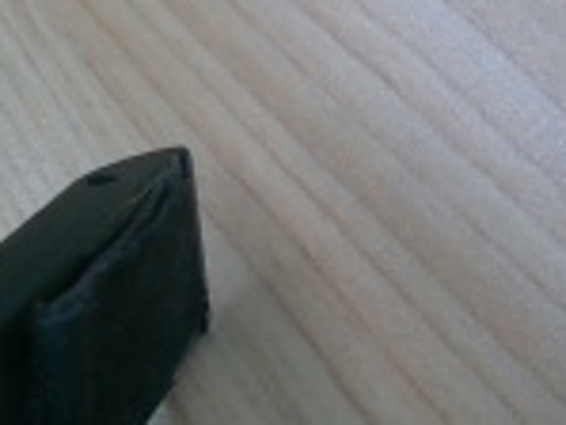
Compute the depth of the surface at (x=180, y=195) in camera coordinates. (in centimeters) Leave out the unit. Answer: 8.2
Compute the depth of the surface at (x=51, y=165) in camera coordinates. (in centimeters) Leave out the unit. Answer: 12.1
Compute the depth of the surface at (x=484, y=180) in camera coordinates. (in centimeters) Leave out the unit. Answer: 10.7
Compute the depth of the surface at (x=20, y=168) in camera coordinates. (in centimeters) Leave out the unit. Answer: 12.1
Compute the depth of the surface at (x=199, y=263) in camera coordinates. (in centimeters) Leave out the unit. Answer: 9.3
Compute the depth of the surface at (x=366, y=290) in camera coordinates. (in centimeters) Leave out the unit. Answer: 10.5
